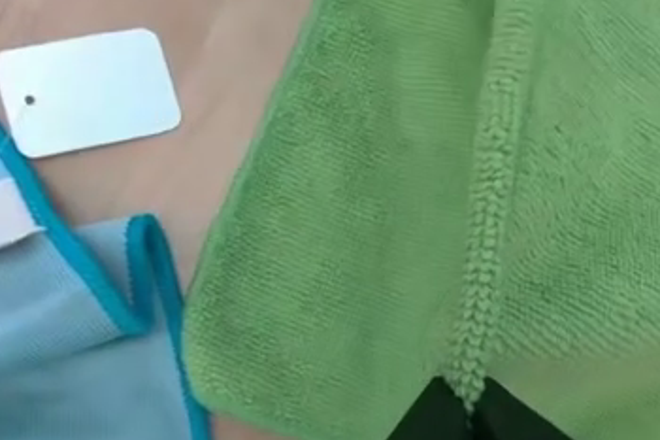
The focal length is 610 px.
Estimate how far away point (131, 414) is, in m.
0.183
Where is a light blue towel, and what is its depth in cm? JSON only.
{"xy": [2, 422], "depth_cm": 17.1}
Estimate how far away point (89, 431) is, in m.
0.178
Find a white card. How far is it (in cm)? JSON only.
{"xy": [87, 85], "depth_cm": 19.3}
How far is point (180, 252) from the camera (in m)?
0.196
